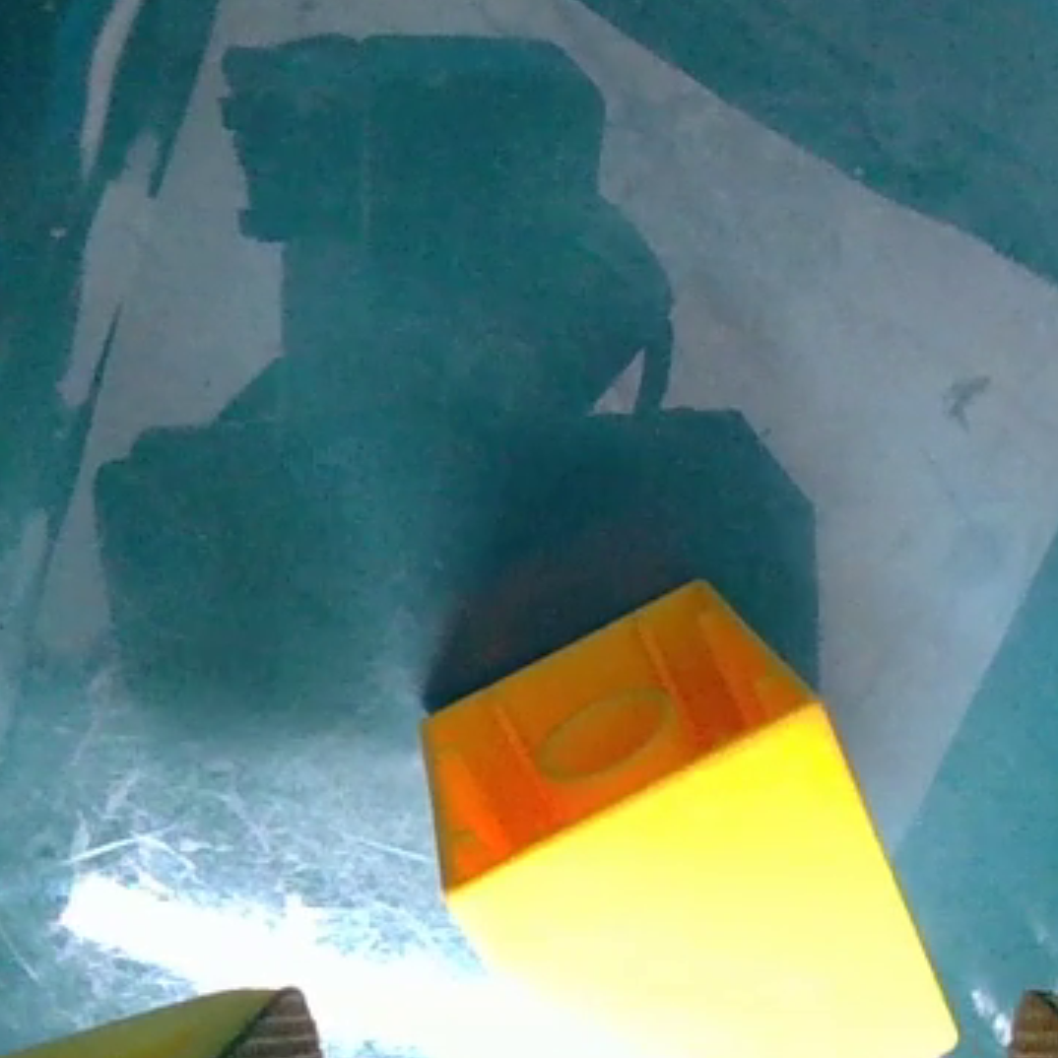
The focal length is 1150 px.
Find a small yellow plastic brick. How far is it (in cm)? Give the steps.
Position in the image: (657, 843)
Endpoints: (519, 980), (860, 804)
Size in the image = sqrt((860 - 519)^2 + (980 - 804)^2) = 384 px
True size ≈ 2.9 cm
Depth = focal length * true size / size in the image = 1150 * 2.9 / 384 = 8.7 cm
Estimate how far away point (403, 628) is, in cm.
11.1
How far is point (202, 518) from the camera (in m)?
0.10
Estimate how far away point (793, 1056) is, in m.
0.10
